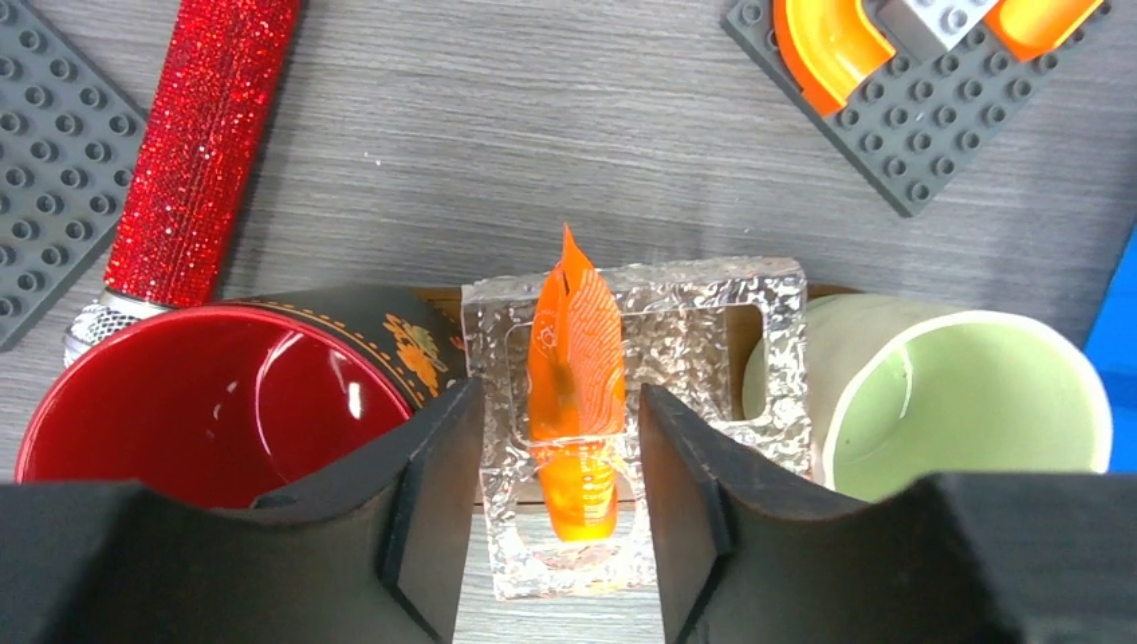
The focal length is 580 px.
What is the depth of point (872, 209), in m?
0.28
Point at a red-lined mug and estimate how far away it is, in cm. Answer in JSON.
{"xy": [239, 389], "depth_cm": 22.7}
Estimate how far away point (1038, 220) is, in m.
0.28
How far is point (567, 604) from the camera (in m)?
0.29
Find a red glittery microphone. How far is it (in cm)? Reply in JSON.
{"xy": [231, 39], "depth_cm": 22.5}
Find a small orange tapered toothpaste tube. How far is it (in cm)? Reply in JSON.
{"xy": [574, 342], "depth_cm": 15.4}
